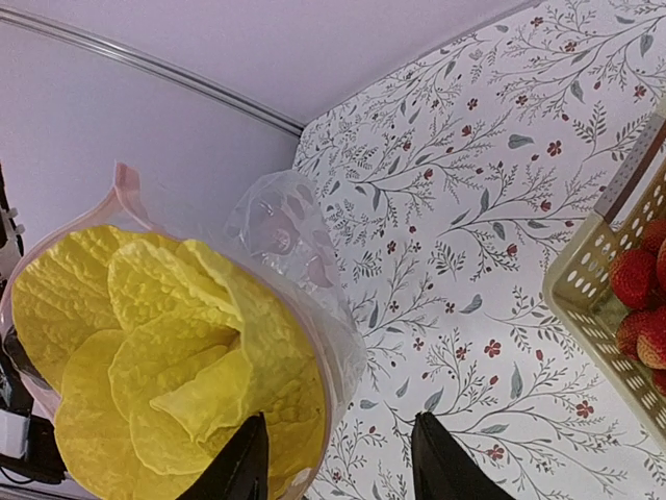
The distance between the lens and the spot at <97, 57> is 61.0 centimetres.
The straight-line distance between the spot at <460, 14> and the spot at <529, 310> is 43.2 centimetres.
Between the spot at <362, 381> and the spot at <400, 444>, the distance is 9.9 centimetres.
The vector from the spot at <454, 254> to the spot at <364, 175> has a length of 23.8 centimetres.
